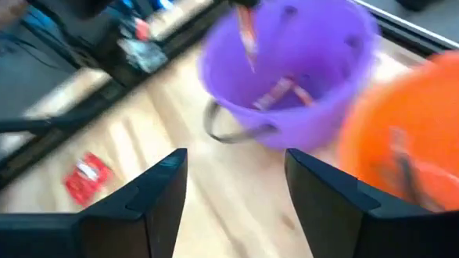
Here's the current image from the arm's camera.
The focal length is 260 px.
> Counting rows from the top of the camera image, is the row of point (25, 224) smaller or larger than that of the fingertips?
The row number is larger for point (25, 224).
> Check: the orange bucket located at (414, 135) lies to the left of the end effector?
No
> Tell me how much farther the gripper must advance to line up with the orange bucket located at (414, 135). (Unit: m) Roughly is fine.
Roughly 0.13 m ahead of the tips.
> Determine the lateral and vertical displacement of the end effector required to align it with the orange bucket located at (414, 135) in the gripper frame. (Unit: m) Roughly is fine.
Move the gripper 0.18 m to the right and 0.04 m down.
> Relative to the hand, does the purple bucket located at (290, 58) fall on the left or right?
Right for the purple bucket located at (290, 58).
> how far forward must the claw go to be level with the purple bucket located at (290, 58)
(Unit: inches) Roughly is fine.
11 in from the fingertips.
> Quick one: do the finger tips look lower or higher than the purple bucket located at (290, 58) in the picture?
In the picture, the finger tips appear lower than the purple bucket located at (290, 58).
